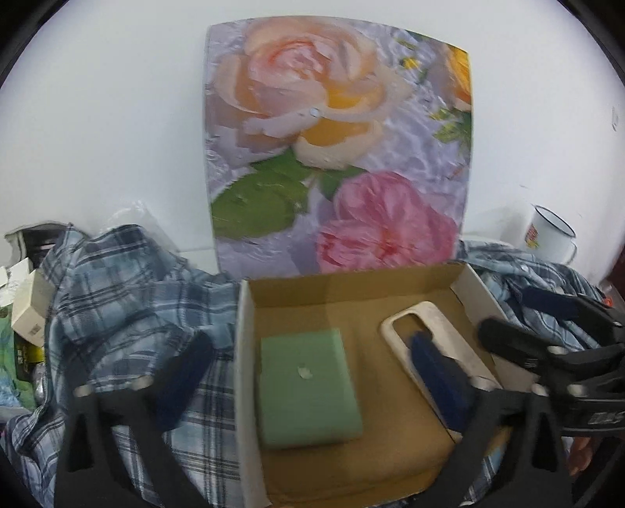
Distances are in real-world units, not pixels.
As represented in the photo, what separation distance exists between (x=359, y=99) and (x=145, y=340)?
319 millimetres

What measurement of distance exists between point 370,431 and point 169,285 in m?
0.214

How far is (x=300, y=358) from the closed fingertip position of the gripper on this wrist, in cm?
7.3

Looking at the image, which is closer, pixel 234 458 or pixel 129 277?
pixel 234 458

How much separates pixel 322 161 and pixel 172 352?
0.748 feet

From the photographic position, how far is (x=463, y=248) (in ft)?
0.973

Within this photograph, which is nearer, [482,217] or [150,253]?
[150,253]

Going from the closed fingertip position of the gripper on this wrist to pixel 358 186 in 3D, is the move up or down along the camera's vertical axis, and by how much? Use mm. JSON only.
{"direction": "up", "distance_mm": 113}

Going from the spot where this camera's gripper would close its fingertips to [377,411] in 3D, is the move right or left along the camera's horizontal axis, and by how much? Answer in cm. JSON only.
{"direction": "right", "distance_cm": 5.2}

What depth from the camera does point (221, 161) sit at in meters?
0.212

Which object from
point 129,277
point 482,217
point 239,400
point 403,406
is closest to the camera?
point 239,400

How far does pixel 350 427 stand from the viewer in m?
0.143

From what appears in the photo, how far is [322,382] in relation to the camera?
6.77 inches

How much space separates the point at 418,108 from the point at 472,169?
0.171 m

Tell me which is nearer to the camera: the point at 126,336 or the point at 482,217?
the point at 126,336

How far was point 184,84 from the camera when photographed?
0.184 metres

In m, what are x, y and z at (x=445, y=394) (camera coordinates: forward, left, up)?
(0.066, -0.048, -0.047)

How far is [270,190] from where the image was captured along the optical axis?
229mm

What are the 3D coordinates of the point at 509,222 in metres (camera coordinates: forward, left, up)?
(0.372, -0.416, 0.086)

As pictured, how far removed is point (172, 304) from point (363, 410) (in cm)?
18.6

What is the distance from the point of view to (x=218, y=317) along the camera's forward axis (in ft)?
0.670

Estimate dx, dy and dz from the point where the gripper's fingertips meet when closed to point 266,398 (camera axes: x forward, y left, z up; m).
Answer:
(0.029, 0.034, -0.068)

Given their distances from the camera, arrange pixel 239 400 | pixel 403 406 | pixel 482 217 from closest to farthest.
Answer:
pixel 239 400, pixel 403 406, pixel 482 217

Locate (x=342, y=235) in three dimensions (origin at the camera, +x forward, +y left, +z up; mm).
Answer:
(256, -33, 30)

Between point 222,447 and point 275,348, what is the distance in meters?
0.099

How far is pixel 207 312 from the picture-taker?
8.00 inches

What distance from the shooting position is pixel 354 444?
137mm
